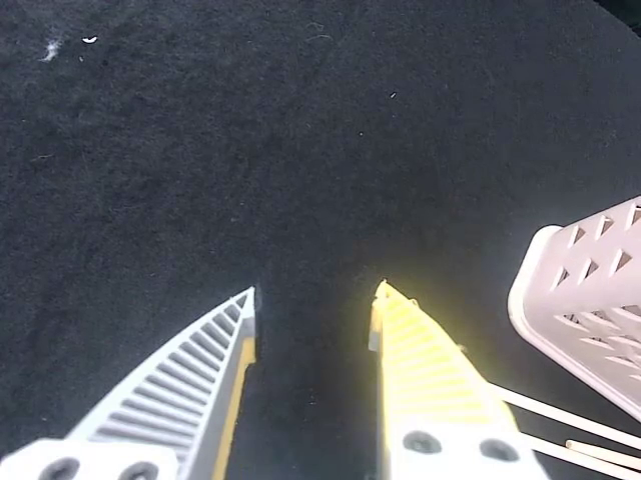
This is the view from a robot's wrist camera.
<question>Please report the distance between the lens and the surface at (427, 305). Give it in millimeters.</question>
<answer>~220 mm</answer>
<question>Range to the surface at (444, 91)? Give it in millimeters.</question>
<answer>~260 mm</answer>
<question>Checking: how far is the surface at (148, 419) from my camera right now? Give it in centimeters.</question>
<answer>~8.0 cm</answer>
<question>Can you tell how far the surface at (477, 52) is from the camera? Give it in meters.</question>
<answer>~0.274 m</answer>
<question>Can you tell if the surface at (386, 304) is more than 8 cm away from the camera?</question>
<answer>Yep</answer>
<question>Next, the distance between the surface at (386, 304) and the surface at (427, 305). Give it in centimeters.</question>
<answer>~10.3 cm</answer>
